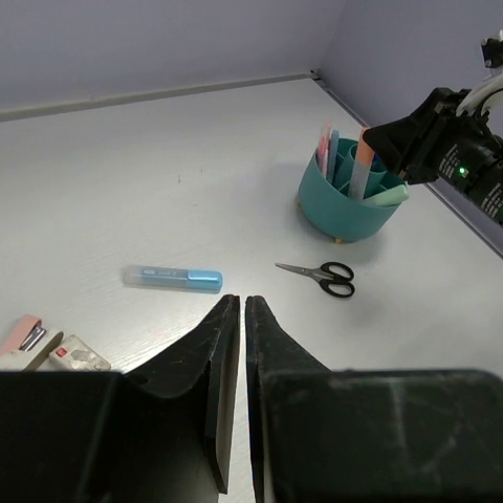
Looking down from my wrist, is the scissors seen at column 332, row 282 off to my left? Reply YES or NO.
NO.
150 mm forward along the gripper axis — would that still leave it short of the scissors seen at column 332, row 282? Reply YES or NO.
YES.
